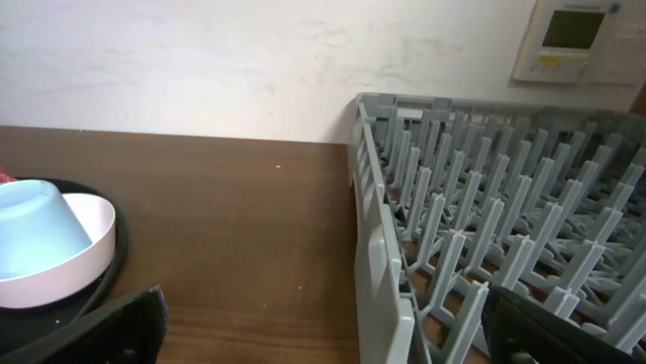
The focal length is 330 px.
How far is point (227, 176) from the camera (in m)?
0.496
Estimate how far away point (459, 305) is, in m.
0.301
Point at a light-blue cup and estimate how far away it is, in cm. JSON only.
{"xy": [43, 236], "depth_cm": 26.5}
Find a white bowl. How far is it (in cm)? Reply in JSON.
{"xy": [34, 289], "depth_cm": 26.0}
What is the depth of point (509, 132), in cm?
53.7
